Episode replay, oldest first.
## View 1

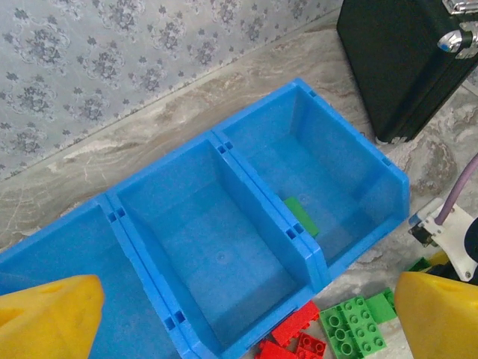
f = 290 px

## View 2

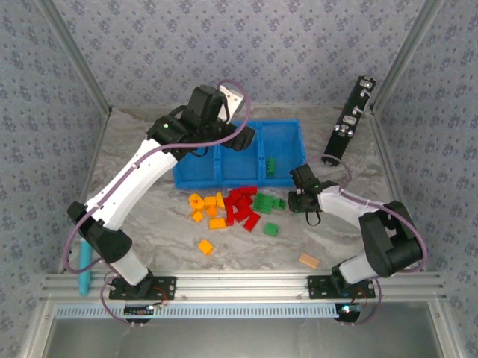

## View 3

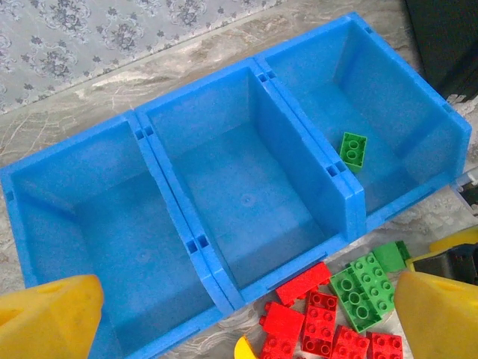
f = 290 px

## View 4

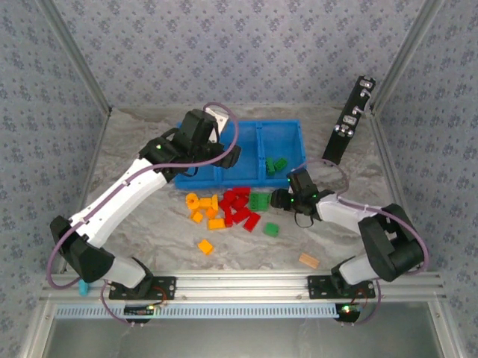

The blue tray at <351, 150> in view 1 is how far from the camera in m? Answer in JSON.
{"value_m": 0.395}
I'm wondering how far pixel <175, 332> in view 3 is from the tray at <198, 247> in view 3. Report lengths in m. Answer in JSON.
{"value_m": 0.099}
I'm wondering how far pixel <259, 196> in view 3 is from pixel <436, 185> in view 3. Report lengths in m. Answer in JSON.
{"value_m": 0.214}
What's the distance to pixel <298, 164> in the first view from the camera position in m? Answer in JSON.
{"value_m": 0.483}
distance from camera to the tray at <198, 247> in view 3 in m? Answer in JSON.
{"value_m": 0.266}
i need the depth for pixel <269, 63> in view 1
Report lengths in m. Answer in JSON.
{"value_m": 0.590}
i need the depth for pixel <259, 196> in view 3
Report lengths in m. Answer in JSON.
{"value_m": 0.397}
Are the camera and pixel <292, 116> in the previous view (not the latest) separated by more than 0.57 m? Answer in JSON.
{"value": false}
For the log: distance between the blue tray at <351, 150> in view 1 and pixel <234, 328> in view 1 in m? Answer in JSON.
{"value_m": 0.283}
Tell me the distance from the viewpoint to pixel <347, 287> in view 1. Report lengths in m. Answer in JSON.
{"value_m": 0.400}
